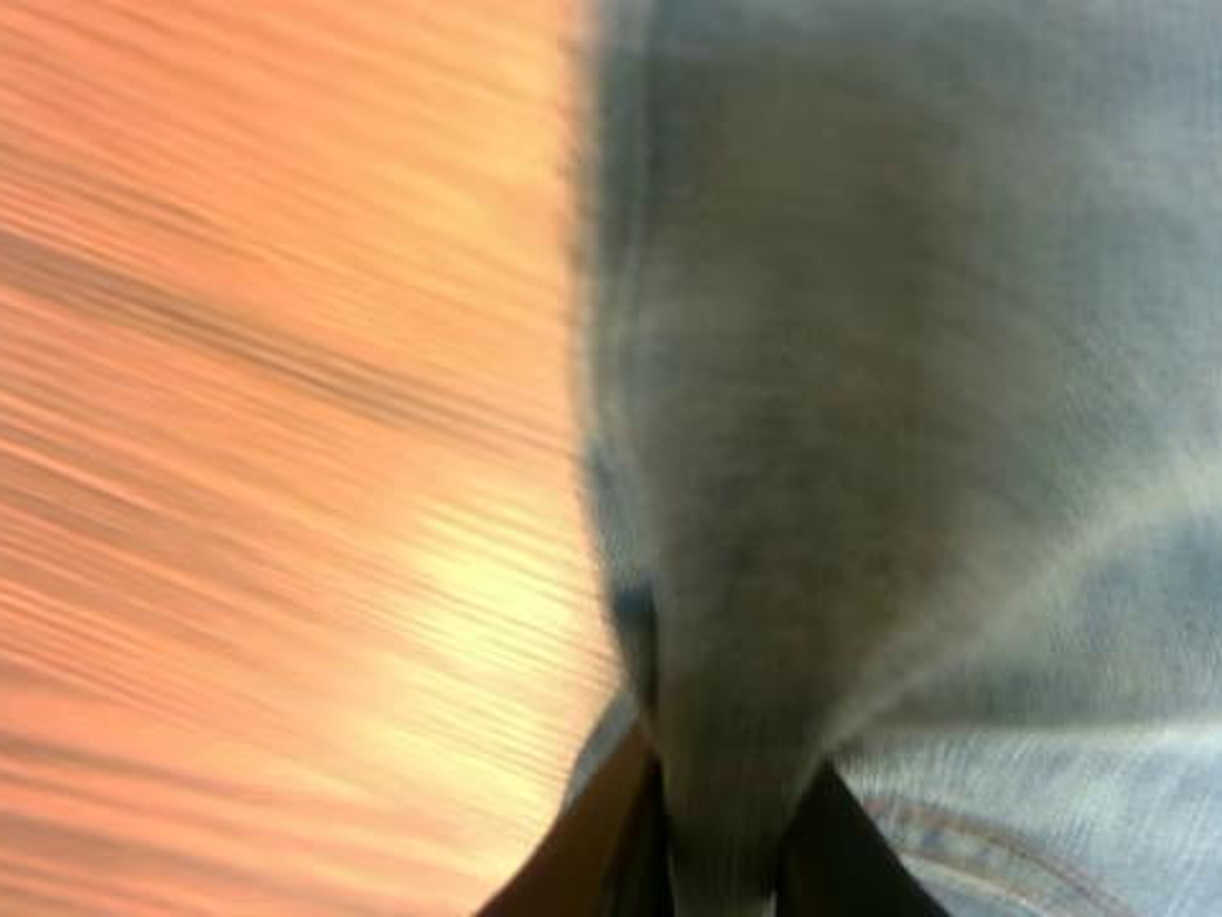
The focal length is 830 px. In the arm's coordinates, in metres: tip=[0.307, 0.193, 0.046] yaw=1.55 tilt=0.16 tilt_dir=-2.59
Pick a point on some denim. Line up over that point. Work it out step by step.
Denim: at (1062, 268)
Spot straight below the gripper: (740, 568)
Gap right in the picture ≈ 0.049 m
Gap up in the picture ≈ 0.052 m
Picture right, in the arm's axes = (cos(yaw), sin(yaw)) = (cos(1.55), sin(1.55)) = (0.021, 1.000)
Picture up, in the arm's axes = (-sin(yaw), cos(yaw)) = (-1.000, 0.021)
Move = gap right × picture right + gap up × picture up = 0.049 × (0.021, 1.000) + 0.052 × (-1.000, 0.021) = (-0.051, 0.050) m
Target = tip + move = (0.307, 0.193) + (-0.051, 0.050) = (0.256, 0.243) m
Distance to move = √((-0.051)² + 0.050²) = 0.071 m
Lined up before moving (within 0.02 m)? 0.071 ≥ 0.02, so no
